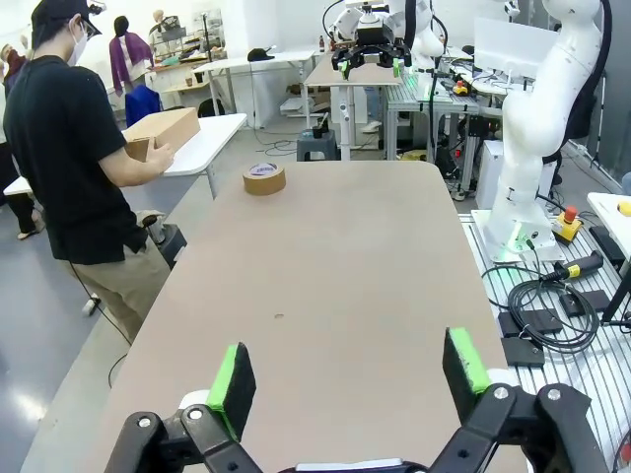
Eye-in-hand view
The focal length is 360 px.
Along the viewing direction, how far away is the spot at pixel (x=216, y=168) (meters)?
The depth is 3.225 meters.
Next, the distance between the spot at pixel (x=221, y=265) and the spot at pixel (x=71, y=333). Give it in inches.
Roughly 66.8 inches.
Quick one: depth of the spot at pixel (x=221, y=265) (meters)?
I'd estimate 0.689 meters.
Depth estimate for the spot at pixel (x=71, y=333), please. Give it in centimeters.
It's about 172.4 centimeters away.
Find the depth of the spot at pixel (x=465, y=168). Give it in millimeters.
I'd say 2346 millimeters.
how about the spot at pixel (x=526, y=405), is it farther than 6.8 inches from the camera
No.
